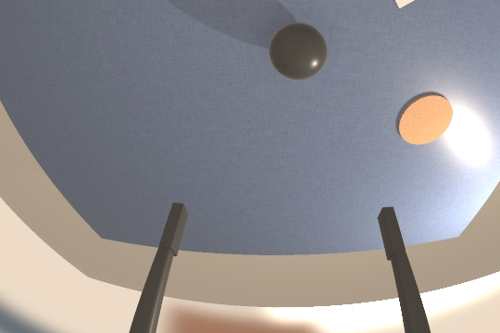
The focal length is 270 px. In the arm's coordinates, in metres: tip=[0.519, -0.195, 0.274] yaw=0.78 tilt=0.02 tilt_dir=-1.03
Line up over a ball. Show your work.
Ball: at (298, 51)
Going straight down, the gripper lands at: (286, 63)
Gap right in the image ≈ 0.012 m
Gap up in the image ≈ 0.015 m
Image right, in the arm's axes = (cos(yaw), sin(yaw)) = (cos(0.78), sin(0.78)) = (0.711, 0.703)
Image up, in the arm's axes = (-sin(yaw), cos(yaw)) = (-0.703, 0.711)
Move = gap right · image right + gap up · image up = 0.012 · (0.711, 0.703) + 0.015 · (-0.703, 0.711) = (-0.002, 0.019) m
Target = tip + move = (0.519, -0.195) + (-0.002, 0.019) = (0.517, -0.176) m
Distance to move = √((-0.002)² + 0.019²) = 0.019 m
Lined up before moving (within 0.02 m)? 0.019 < 0.02, so yes
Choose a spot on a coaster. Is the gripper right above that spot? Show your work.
Coaster: at (425, 119)
Going straight down, the gripper lands at: (286, 63)
Gap right in the image ≈ 0.223 m
Gap up in the image ≈ -0.107 m
Image right, in the arm's axes = (cos(yaw), sin(yaw)) = (cos(0.78), sin(0.78)) = (0.711, 0.703)
Image up, in the arm's axes = (-sin(yaw), cos(yaw)) = (-0.703, 0.711)
Move = gap right · image right + gap up · image up = 0.223 · (0.711, 0.703) + (-0.107) · (-0.703, 0.711) = (0.234, 0.081) m
Target = tip + move = (0.519, -0.195) + (0.234, 0.081) = (0.753, -0.114) m
Distance to move = √(0.234² + 0.081²) = 0.248 m
Lined up (within 0.02 m)? 0.248 ≥ 0.02, so no
